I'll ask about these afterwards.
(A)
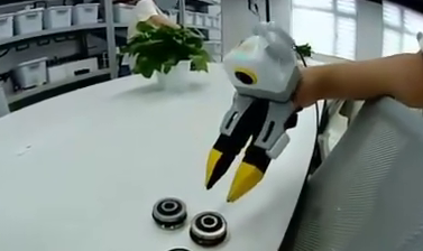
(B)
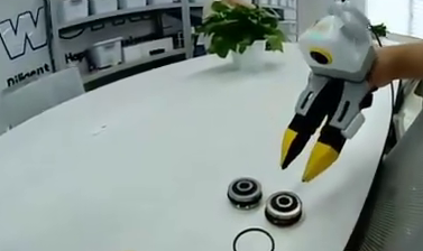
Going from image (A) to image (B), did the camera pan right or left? left
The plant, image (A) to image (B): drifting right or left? right
